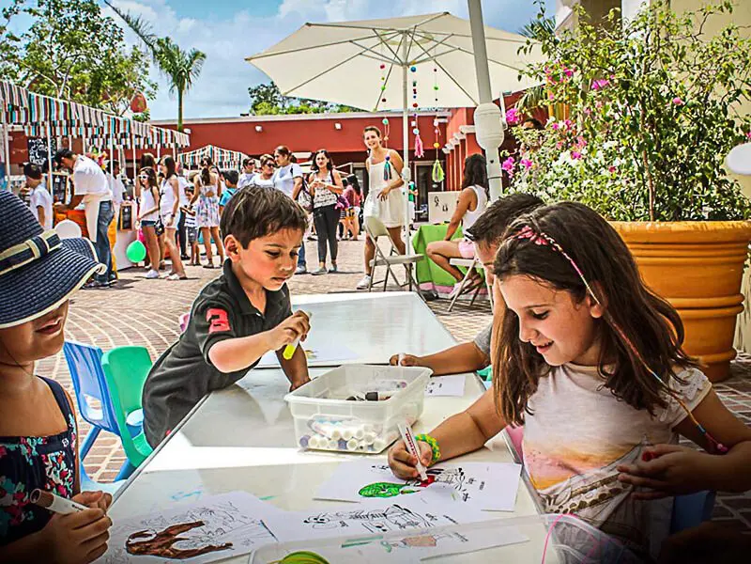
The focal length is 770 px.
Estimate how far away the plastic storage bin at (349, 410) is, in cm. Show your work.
Endpoints: (285, 400), (423, 408)
Actual size ~ 27.1 cm
Size in the image = sqrt((423 - 285)**2 + (408 - 400)**2) = 138 px
Depth = focal length * actual size / size in the image = 770 * 27.1 / 138 = 151.2 cm
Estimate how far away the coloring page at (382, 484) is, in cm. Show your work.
Endpoints: (324, 481), (518, 492)
Actual size ~ 33.2 cm
Size in the image = sqrt((518 - 324)**2 + (492 - 481)**2) = 194 px
Depth = focal length * actual size / size in the image = 770 * 33.2 / 194 = 131.8 cm
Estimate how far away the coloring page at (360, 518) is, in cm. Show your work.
Endpoints: (266, 527), (482, 512)
Actual size ~ 33.0 cm
Size in the image = sqrt((482 - 266)**2 + (527 - 512)**2) = 217 px
Depth = focal length * actual size / size in the image = 770 * 33.0 / 217 = 117.1 cm
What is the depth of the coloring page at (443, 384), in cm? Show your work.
Endpoints: (426, 386), (465, 386)
Actual size ~ 10.0 cm
Size in the image = 465 - 426 = 39 px
Depth = focal length * actual size / size in the image = 770 * 10.0 / 39 = 197.4 cm
